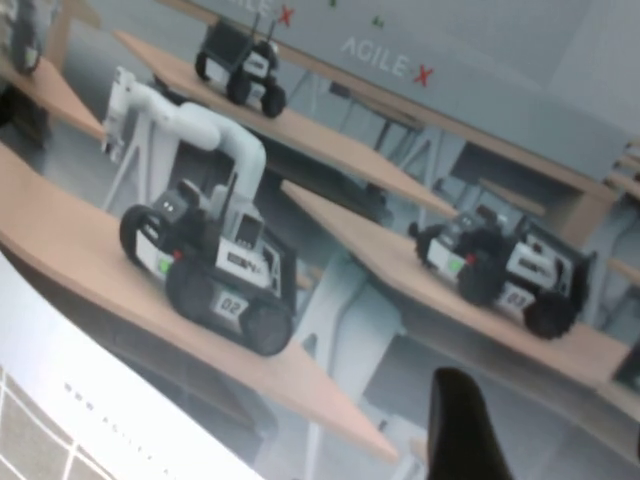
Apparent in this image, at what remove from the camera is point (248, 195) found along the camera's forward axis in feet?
0.564

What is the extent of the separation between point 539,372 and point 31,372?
0.616 ft

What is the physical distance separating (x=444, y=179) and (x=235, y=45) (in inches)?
2.66

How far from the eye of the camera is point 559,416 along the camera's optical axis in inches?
5.53

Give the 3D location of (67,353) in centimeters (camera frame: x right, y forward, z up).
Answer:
(-9.2, 22.4, -3.7)

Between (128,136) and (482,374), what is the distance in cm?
12.5

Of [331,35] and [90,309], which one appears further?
[90,309]

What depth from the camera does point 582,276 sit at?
131 millimetres

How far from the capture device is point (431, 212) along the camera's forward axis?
146 mm

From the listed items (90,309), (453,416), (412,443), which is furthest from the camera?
(90,309)

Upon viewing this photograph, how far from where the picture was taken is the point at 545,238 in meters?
0.134

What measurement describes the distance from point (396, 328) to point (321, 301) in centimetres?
2.3

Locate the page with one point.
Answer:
[301, 200]

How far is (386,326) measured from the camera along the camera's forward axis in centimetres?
15.9

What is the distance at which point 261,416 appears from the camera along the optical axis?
0.613ft

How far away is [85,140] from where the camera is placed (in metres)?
0.198

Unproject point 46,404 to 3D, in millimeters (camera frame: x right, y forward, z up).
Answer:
(-105, 235, -58)
